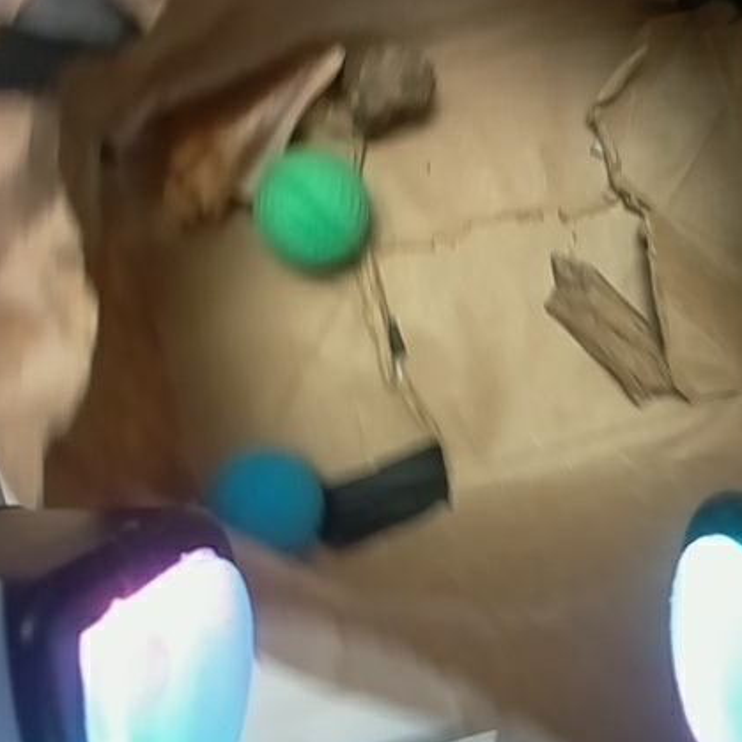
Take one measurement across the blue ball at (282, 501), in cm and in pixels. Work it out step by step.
Real size ≈ 3.9 cm
Edge pixels: (213, 478), (322, 515)
Size in the image = √((322 - 213)² + (515 - 478)²) = 115 px
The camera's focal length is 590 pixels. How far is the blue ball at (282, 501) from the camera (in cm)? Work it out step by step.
Depth = focal length · real size / size in the image = 590 · 3.9 / 115 = 20.0 cm
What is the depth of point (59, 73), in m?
0.123
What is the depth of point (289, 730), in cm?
22.3
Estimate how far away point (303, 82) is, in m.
0.210
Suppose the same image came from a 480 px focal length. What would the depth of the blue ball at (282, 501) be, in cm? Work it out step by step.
Depth = focal length · real size / size in the image = 480 · 3.9 / 115 = 16.3 cm
